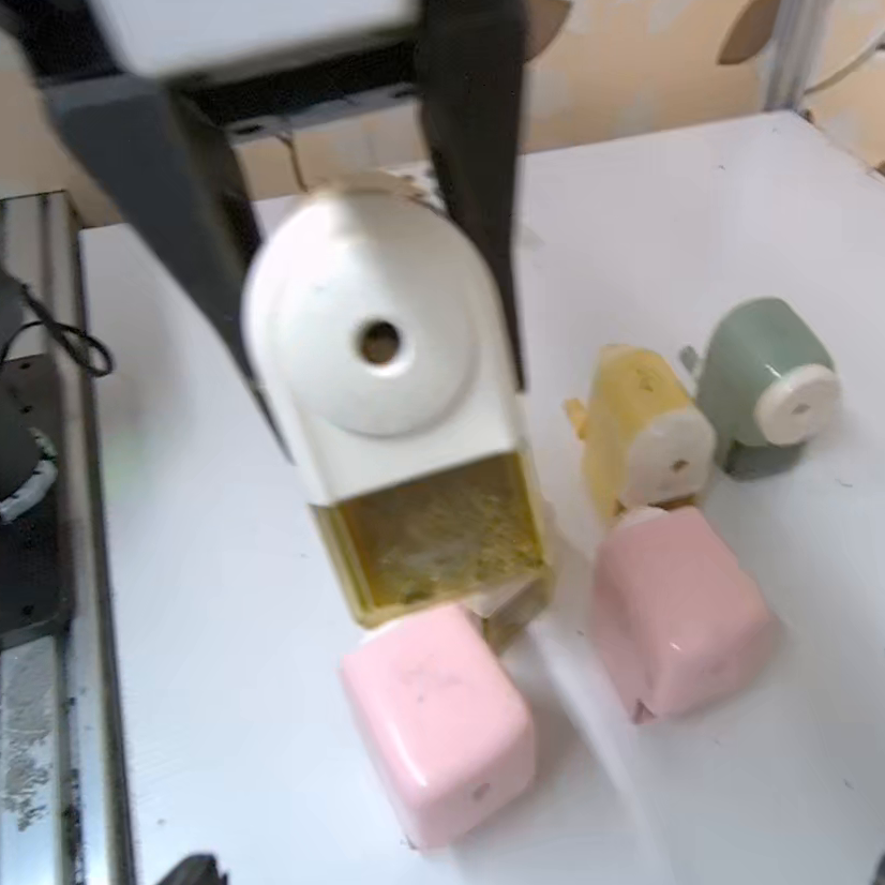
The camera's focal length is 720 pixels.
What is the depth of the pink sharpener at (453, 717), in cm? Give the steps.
True span ≈ 5.5 cm
Edge pixels: (371, 754), (517, 689)
Span in pixels = √((517 - 371)² + (754 - 689)²) = 160 px
Depth = focal length · true span / span in pixels = 720 · 5.5 / 160 = 24.8 cm
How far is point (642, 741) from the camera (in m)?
0.330
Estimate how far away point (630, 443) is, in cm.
35.0
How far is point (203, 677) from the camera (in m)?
0.339
